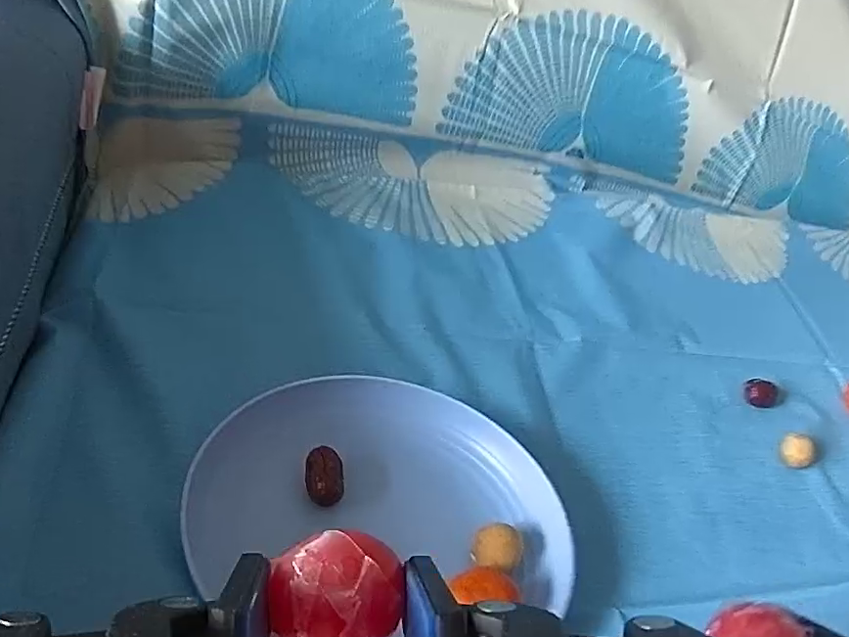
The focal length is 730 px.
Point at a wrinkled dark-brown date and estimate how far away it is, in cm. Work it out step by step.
Pixel: (327, 476)
Opposite edges: (324, 445), (324, 507)
Size in the image = 507 - 445 = 62 px
Real size: about 3.2 cm
Distance = focal length * real size / size in the image = 730 * 3.2 / 62 = 37.7 cm
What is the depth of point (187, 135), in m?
0.614
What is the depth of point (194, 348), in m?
0.455
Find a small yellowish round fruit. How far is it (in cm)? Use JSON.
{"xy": [500, 544], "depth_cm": 35.8}
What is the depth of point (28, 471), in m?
0.361
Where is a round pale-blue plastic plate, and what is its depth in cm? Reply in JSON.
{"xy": [253, 449], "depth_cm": 38.5}
